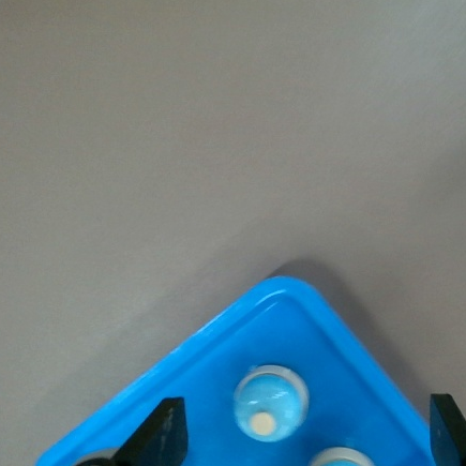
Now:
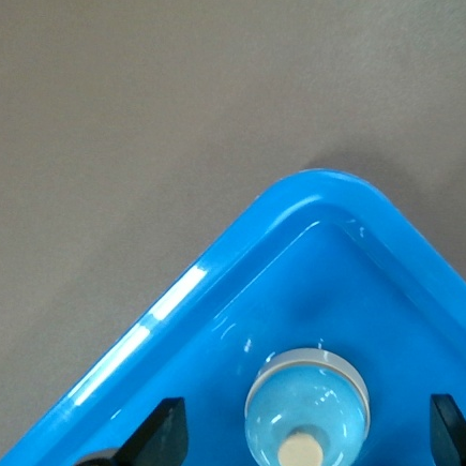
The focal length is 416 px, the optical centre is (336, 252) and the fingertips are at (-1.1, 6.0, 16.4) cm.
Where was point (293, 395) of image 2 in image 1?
[261, 391]
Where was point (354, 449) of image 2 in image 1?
[293, 424]
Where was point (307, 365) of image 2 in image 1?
[272, 375]
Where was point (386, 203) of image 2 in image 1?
[319, 299]
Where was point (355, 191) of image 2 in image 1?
[303, 292]
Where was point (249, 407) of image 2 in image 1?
[237, 394]
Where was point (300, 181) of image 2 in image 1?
[275, 281]
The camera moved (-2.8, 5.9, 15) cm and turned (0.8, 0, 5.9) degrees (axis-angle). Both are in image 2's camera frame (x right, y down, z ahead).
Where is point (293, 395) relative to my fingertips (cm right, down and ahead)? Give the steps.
Same point in image 1: (261, 391)
Lens distortion: small, but the point shifts too little to triangulate reliably
Depth by eye: about 17.1 cm
Right of the camera = (x - centre x) * depth / focal length = (293 - 336) * 17.1 / 416 = -1.8 cm
Down from the camera = (y - centre y) * depth / focal length = (395 - 252) * 17.1 / 416 = 5.9 cm
Offset = (right, down, depth) - fingertips = (-1.8, 5.9, 17.1) - (-1.1, 6.0, 16.4) = (-0.7, -0.1, 0.7) cm
Is that point where the fingertips would close? maybe
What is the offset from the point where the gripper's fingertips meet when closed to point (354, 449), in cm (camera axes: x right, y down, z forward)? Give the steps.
Same point in image 1: (293, 424)
Lens distortion: small
Without the rotation = (293, 424) rotated by (-0.8, 0, -5.9) degrees = (311, 434)
Disparity in x = 311 - 354 = -43 px
Pixels from centre = 311 - 336 = -25 px
Depth = (focal length * move right - pixels from centre * move ahead) / disparity = (416 * (-2.8) - (-25) * 15) / (-43) = (-1164.8 - (-375)) / (-43) = -789.8 / (-43) = 18.4 cm
Right of the camera = (x - centre x) * depth / focal length = (354 - 336) * 18.4 / 416 = 0.8 cm
Down from the camera = (y - centre y) * depth / focal length = (449 - 252) * 18.4 / 416 = 8.7 cm
Offset = (right, down, depth) - fingertips = (0.8, 8.7, 18.4) - (-1.1, 6.0, 16.4) = (1.9, 2.7, 2.0) cm
Is that point where the fingertips would close? no
